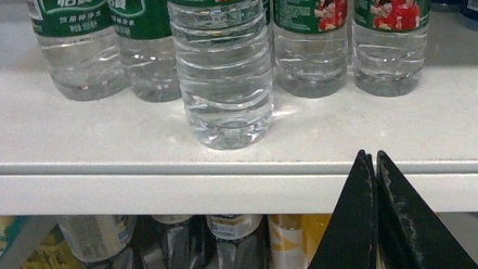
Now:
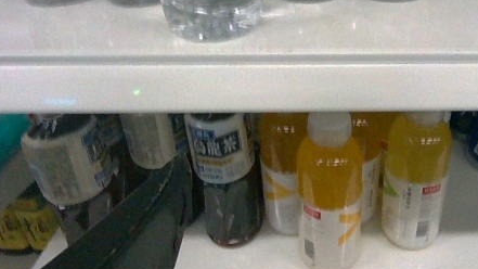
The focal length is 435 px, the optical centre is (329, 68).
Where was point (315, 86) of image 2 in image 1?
[319, 191]
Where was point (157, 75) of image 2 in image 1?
[184, 183]
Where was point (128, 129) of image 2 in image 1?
hidden
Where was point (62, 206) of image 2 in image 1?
[89, 263]
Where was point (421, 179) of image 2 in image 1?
hidden
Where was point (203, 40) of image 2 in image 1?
[223, 148]
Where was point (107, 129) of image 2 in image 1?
hidden
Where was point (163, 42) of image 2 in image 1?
[188, 149]
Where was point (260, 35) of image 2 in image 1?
[272, 139]
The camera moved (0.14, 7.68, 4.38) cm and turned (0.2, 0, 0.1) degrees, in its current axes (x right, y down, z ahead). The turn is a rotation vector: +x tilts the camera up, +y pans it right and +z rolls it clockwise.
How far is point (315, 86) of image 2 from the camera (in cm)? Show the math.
In image 1: (319, 191)
Lens distortion: small
With the camera's turn undone = (319, 191) rotated by (-0.2, 0, -0.1) degrees = (319, 193)
Disparity in y = 193 - 86 = 107 px
Pixels from centre = 193 - 68 = 125 px
Depth = (focal length × move down - pixels from centre × move ahead) / disparity = (435 × 7.68 - 125 × 4.38) / 107 = (3340.8 - 547.5) / 107 = 2793.3 / 107 = 26.1 cm
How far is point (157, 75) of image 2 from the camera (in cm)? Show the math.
In image 1: (184, 183)
Lens distortion: small
With the camera's turn undone = (184, 183) rotated by (-0.2, 0, -0.1) degrees = (184, 185)
Disparity in y = 185 - 75 = 110 px
Pixels from centre = 185 - 68 = 117 px
Depth = (focal length × move down - pixels from centre × move ahead) / disparity = (435 × 7.68 - 117 × 4.38) / 110 = (3340.8 - 512.46) / 110 = 2828.34 / 110 = 25.7 cm
